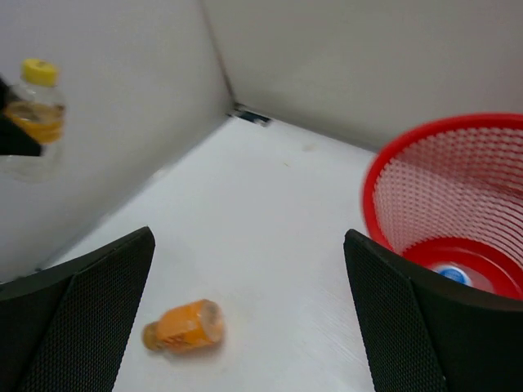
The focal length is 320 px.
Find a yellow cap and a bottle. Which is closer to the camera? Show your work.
Yellow cap: pixel (38, 73), depth ≈ 34.1 cm
Bottle: pixel (191, 326), depth ≈ 43.7 cm
Compare the depths: 34.1 < 43.7
Closer to the camera: yellow cap
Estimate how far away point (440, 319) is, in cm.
6.9
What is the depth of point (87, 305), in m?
0.095
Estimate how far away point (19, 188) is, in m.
0.655
